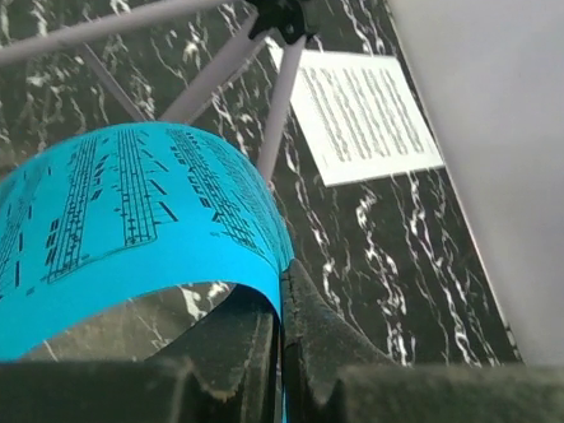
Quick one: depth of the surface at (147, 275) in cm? 10.4
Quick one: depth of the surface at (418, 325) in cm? 72.8
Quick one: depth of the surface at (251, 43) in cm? 37.3
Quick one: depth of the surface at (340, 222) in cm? 71.3
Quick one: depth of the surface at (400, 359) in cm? 68.2
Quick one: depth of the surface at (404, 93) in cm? 93.1
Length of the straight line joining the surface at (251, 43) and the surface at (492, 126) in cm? 65.2
